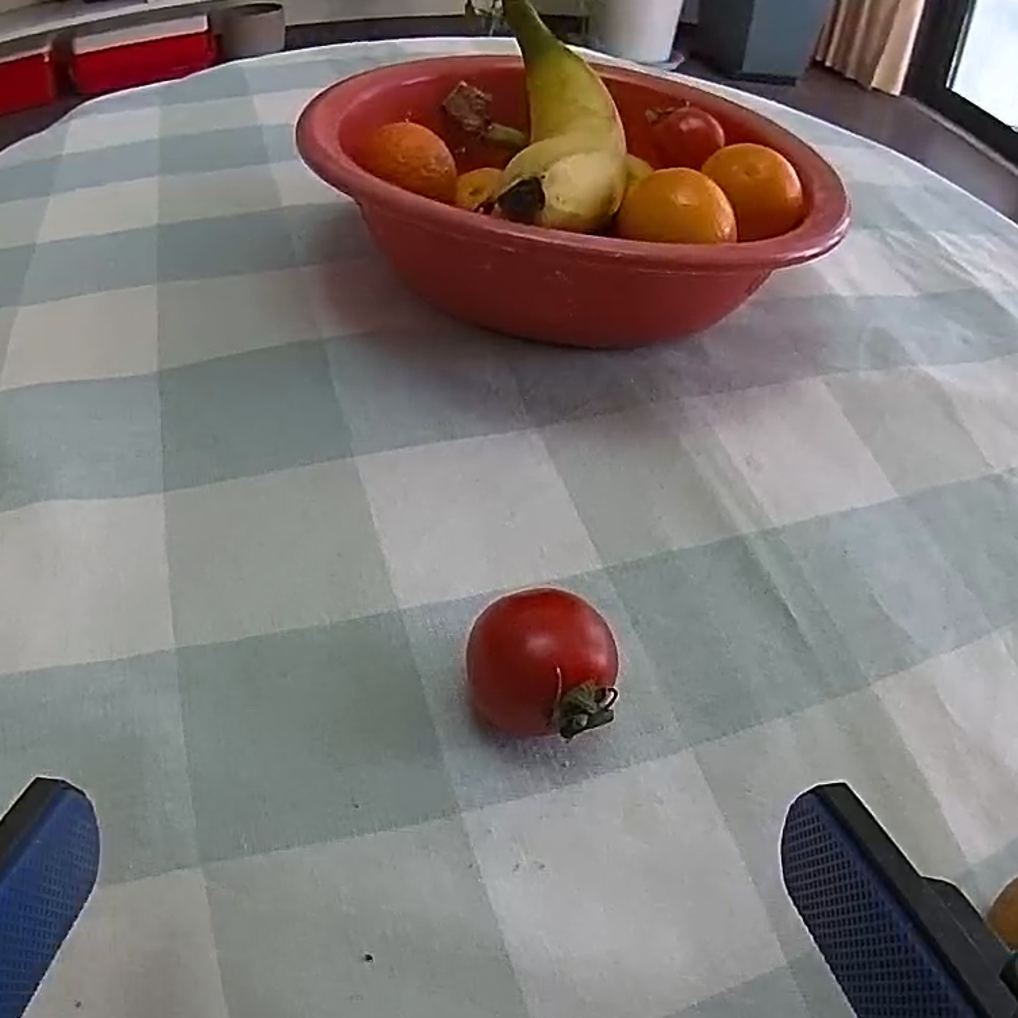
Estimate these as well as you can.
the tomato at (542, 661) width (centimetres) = 3.2
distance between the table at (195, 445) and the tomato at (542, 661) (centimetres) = 12.6
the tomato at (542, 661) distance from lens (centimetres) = 16.3
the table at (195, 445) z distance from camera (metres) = 0.234
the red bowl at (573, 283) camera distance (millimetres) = 225
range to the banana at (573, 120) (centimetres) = 27.6
